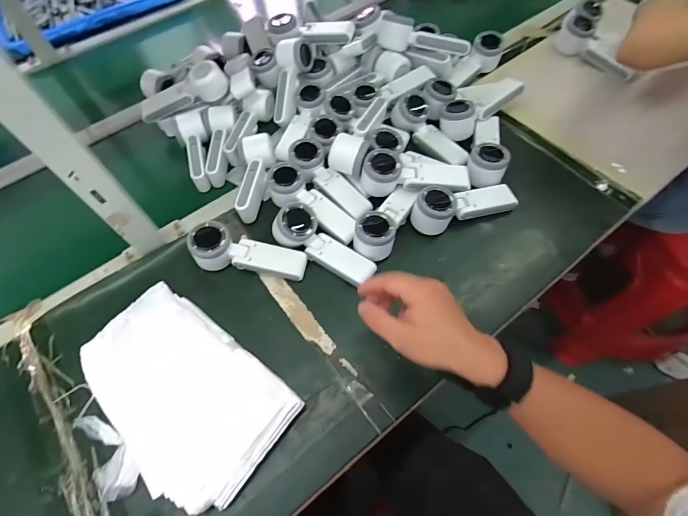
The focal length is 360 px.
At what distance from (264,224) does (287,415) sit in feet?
0.97

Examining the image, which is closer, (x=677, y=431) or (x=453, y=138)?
(x=453, y=138)

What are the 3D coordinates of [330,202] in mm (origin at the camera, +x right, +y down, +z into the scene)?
(-20, -87, 557)

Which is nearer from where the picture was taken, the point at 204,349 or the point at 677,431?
the point at 204,349

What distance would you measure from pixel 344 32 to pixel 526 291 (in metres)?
0.57

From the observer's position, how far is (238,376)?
428 millimetres

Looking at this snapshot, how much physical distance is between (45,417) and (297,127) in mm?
566

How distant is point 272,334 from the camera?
49.2cm

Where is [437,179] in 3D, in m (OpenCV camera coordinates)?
(0.143, -0.120, 0.551)

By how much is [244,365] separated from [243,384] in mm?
22

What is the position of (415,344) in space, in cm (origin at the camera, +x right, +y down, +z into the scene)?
(6.9, 8.4, 35.4)

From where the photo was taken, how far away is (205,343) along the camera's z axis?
44.5 centimetres

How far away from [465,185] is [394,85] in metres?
0.26

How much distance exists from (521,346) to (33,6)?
172.3cm

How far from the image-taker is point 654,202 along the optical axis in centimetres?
81.2

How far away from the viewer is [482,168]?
0.57 metres

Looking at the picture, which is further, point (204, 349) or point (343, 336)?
point (343, 336)

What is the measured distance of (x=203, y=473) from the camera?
1.260ft

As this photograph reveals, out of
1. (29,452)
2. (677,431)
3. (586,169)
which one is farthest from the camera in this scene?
(677,431)

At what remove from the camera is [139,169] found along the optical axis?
3.551 feet

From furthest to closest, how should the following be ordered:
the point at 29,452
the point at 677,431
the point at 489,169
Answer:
1. the point at 677,431
2. the point at 489,169
3. the point at 29,452

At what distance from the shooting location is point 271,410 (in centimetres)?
40.8

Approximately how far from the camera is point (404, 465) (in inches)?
24.83
